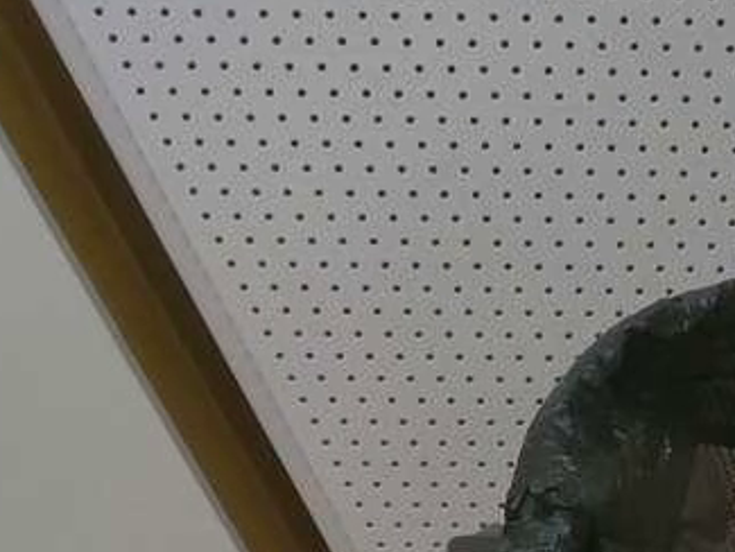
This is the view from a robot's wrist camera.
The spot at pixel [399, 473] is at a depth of 569 millimetres.
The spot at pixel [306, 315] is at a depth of 556 millimetres.
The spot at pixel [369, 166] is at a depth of 537 millimetres.
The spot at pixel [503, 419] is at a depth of 555 millimetres.
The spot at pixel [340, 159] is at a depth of 538 millimetres.
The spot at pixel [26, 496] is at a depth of 644 millimetres.
